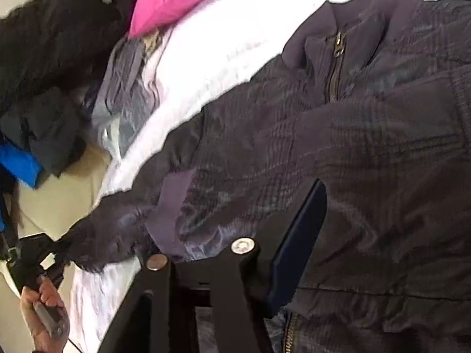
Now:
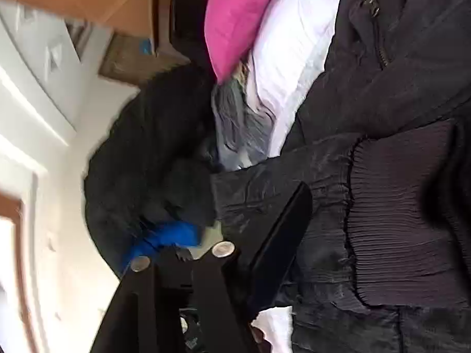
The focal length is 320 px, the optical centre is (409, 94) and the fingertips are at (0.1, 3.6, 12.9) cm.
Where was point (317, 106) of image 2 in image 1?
[232, 109]
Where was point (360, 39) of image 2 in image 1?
[310, 68]
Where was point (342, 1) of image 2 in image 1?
[301, 28]
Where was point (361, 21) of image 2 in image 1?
[318, 53]
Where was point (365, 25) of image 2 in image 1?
[322, 58]
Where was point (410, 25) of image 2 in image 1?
[375, 76]
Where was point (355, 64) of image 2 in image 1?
[296, 87]
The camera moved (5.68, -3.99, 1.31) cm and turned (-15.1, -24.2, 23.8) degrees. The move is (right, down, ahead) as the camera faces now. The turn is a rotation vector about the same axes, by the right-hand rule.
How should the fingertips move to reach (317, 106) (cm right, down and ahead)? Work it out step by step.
Match in image 1: (232, 109)
Lens distortion: too large to triangulate
Depth by eye ≈ 35.3 cm
Right of the camera ≈ -10.5 cm
Down from the camera ≈ 1.3 cm
From the fingertips = (right, down, depth) - fingertips = (-10.5, 1.3, 35.3) - (0.1, 3.6, 12.9) = (-10.6, -2.3, 22.4) cm
Between the fingers? no
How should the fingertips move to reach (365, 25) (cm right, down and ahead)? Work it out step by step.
Match in image 1: (322, 58)
Lens distortion: small
With the camera's turn undone = (322, 58) rotated by (15.1, 24.2, -23.8) degrees = (430, -16)
Parallax in x = 430 - 365 = 65 px
Pixels from centre = 430 - 409 = 21 px
Depth = (focal length × move right - pixels from centre × move ahead) / parallax = (320 × 5.68 - 21 × 1.31) / 65 = (1817.6 - 27.51) / 65 = 1790.09 / 65 = 27.5 cm
Right of the camera ≈ -3.8 cm
Down from the camera ≈ -6.1 cm
From the fingertips = (right, down, depth) - fingertips = (-3.8, -6.1, 27.5) - (0.1, 3.6, 12.9) = (-3.9, -9.7, 14.6) cm
Between the fingers? no
